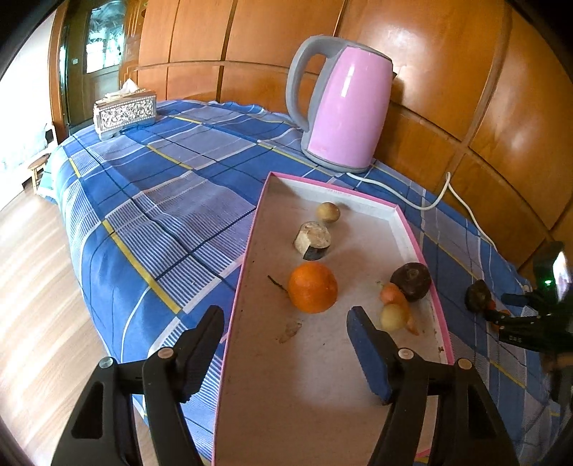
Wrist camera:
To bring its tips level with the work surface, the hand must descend 4.2 cm.
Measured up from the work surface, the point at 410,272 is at 2.6 cm.
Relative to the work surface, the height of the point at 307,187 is 2.0 cm.
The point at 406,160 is 3.4 cm above the work surface.
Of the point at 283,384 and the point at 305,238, the point at 305,238 is higher.
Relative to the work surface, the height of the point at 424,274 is 3.0 cm.
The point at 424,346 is 0.0 cm above the work surface.
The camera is 16.0 cm above the work surface.
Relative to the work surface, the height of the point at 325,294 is 3.2 cm.
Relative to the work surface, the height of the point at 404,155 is 4.2 cm.
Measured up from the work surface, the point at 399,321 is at 1.7 cm.
